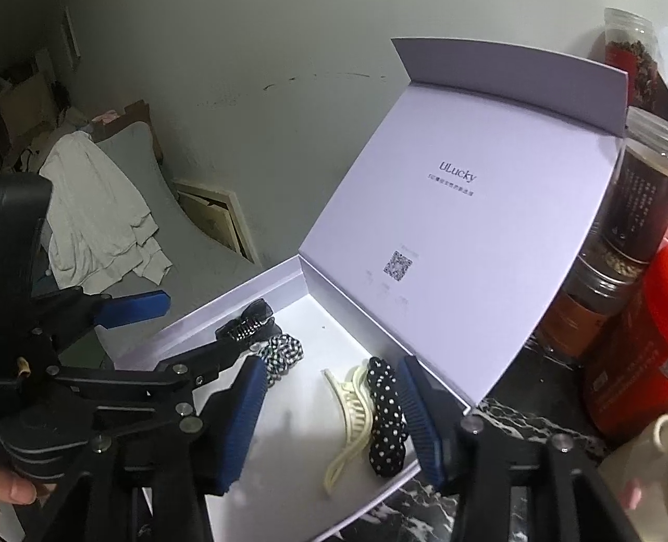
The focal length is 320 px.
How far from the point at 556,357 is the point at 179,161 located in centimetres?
109.5

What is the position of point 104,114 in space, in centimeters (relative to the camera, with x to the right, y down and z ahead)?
(-87.7, -60.9, 88.7)

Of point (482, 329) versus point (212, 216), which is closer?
point (482, 329)

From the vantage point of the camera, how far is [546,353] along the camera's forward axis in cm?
25.7

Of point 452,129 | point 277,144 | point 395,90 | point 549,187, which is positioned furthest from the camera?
point 277,144

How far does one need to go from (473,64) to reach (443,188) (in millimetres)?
120

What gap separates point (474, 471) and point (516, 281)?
15.8cm

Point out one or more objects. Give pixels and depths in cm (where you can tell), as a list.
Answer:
- cream clip (349, 419): 23.0 cm
- red canister (666, 335)
- box (290, 491): 20.5 cm

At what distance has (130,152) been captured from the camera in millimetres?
732

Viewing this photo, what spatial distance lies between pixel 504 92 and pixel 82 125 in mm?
2374

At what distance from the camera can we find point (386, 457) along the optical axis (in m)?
0.20

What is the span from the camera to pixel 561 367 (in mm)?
241

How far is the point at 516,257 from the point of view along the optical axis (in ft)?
0.62

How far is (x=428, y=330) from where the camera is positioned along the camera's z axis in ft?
0.71

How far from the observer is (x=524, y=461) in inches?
2.51

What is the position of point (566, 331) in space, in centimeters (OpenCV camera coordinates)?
(20.7, 5.2, 22.7)

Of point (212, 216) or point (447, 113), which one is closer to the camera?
point (447, 113)

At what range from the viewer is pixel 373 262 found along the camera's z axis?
0.26 metres
